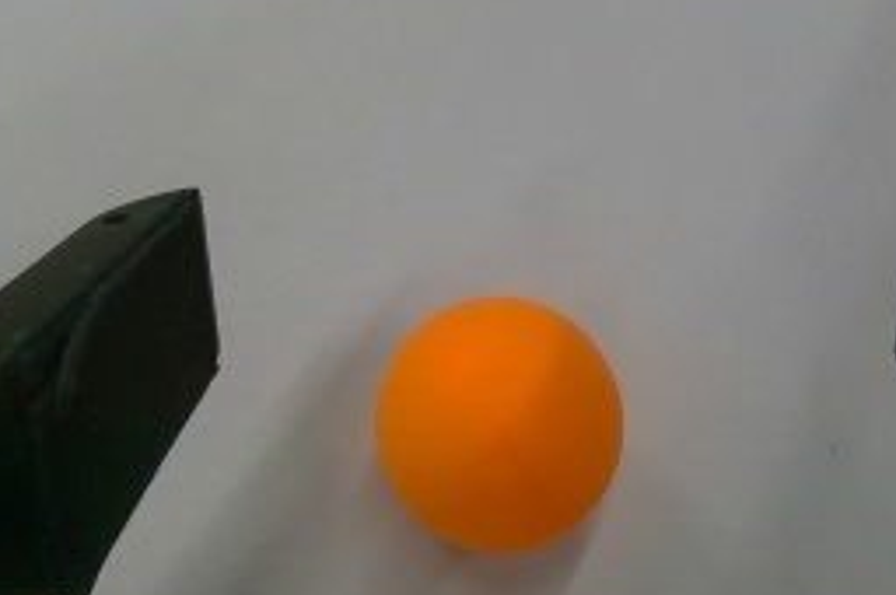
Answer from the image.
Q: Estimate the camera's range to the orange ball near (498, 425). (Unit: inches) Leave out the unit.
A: 4.3
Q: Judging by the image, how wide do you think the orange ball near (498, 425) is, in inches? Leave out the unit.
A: 1.5
